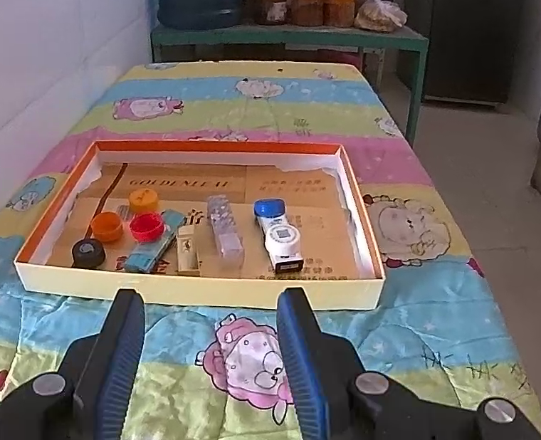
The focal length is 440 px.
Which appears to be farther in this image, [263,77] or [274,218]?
[263,77]

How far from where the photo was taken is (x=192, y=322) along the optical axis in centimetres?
32.7

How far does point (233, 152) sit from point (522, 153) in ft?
5.861

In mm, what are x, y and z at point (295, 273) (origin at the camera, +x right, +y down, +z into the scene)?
(22, 46, 379)

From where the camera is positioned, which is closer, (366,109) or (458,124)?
(366,109)

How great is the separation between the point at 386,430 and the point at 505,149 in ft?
6.858

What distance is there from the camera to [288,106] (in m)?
0.696

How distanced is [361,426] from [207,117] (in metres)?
0.611

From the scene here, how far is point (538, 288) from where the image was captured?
109.5cm

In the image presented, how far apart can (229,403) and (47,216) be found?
0.805 feet

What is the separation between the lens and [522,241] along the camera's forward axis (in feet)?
4.183

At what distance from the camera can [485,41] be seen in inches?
78.71

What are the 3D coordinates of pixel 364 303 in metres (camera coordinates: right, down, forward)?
(0.076, 0.067, 0.340)

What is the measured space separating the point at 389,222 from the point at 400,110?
1.828 metres

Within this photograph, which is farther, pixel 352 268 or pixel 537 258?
pixel 537 258

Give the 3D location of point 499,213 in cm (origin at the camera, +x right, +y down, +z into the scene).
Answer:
(81.2, -0.8, 139.4)

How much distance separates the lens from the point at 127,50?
3.005 ft

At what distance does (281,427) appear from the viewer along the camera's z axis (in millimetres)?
260

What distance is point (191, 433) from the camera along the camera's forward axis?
0.824ft

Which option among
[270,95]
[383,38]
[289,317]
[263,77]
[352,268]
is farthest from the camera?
[383,38]

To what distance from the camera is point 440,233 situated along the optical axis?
42.9cm

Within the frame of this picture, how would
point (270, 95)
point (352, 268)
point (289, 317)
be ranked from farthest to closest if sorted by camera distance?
point (270, 95) > point (352, 268) > point (289, 317)

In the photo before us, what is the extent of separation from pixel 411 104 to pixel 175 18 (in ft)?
2.528
